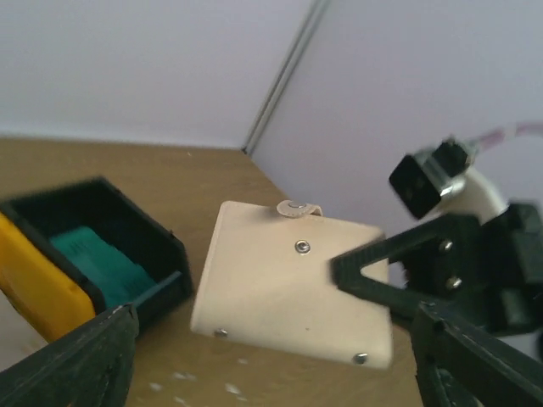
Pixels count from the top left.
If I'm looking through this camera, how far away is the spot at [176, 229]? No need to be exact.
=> 51 centimeters
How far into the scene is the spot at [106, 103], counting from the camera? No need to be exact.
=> 59 centimeters
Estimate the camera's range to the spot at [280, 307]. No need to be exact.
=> 18 centimeters
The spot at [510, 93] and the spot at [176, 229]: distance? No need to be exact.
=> 57 centimeters
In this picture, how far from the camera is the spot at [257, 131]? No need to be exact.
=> 88 centimeters
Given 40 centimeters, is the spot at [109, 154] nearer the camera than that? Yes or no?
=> no
